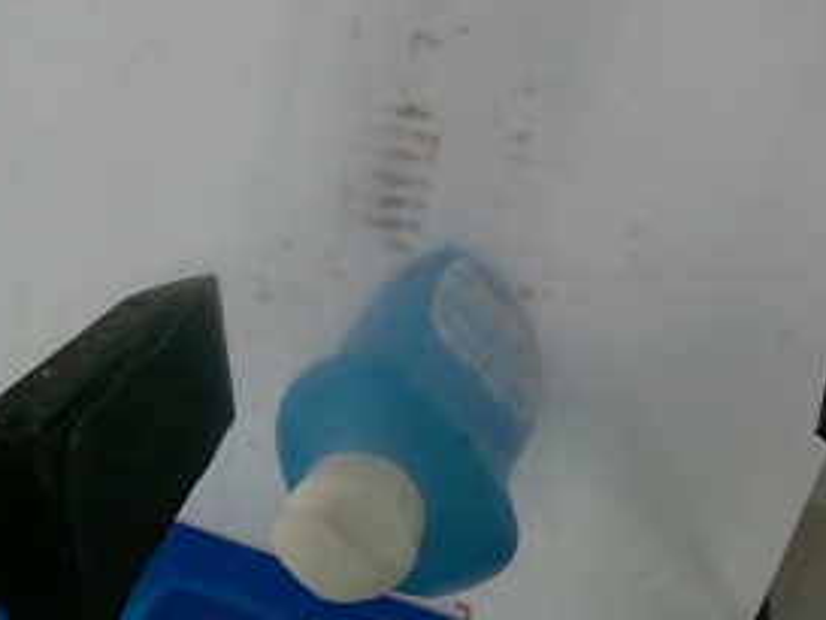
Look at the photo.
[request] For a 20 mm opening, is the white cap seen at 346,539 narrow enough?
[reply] No
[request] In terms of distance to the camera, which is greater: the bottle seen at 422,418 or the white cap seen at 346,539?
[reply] The bottle
